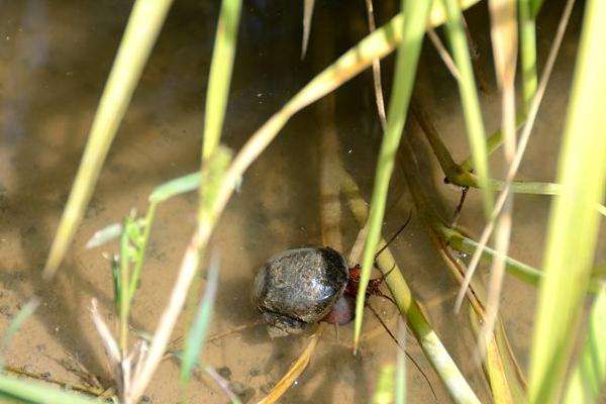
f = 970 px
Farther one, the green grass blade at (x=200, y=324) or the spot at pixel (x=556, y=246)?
That would be the green grass blade at (x=200, y=324).

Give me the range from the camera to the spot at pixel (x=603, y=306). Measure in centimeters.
43.2 cm.

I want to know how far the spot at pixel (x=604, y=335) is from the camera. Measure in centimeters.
Approximately 42.6 cm.

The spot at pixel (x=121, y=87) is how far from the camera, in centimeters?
I'd estimate 38.2 cm.

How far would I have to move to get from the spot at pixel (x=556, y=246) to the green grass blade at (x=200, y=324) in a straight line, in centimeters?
~15.6 cm

